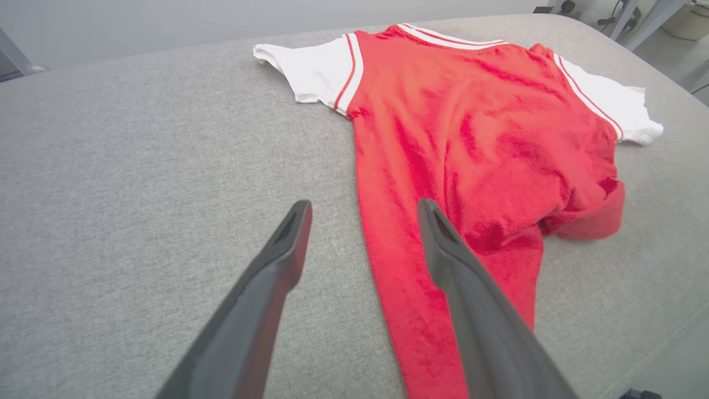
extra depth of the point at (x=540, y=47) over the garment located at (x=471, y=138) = 10 cm.
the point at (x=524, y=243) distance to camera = 20 cm.
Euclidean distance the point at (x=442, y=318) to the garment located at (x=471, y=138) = 15 cm.
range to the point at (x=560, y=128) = 25 cm.
